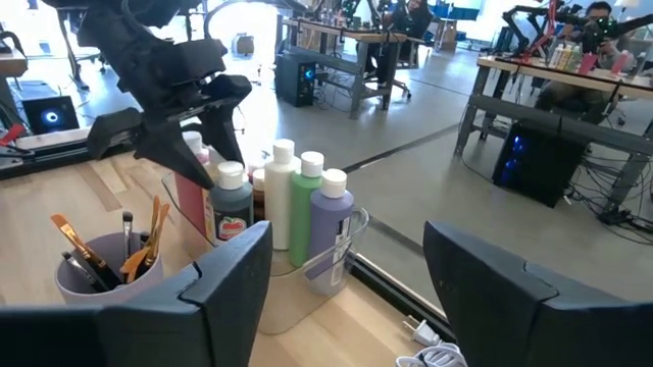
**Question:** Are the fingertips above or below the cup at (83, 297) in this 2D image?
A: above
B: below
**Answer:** A

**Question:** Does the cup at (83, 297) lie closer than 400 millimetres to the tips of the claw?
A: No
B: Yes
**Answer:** B

